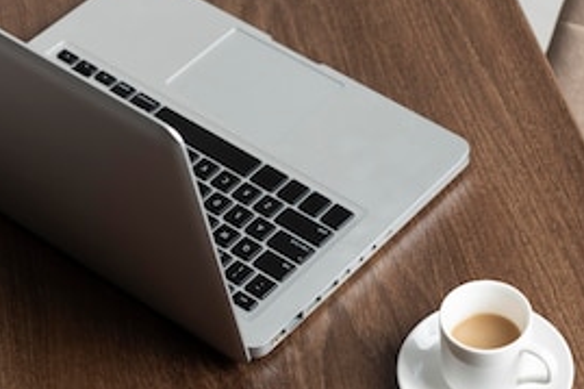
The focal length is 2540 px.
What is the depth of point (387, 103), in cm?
172.4
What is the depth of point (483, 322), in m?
1.55
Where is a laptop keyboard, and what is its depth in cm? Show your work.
Pixel: (239, 198)
Endpoints: (61, 51), (305, 261)
Apparent size = √((305 - 61)² + (261 - 51)²) = 322 px
True size ≈ 20.8 cm
Depth = focal length × true size / apparent size = 2540 × 20.8 / 322 = 164.1 cm
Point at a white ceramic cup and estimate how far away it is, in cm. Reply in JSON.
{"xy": [489, 342], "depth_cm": 153.6}
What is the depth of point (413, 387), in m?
1.54
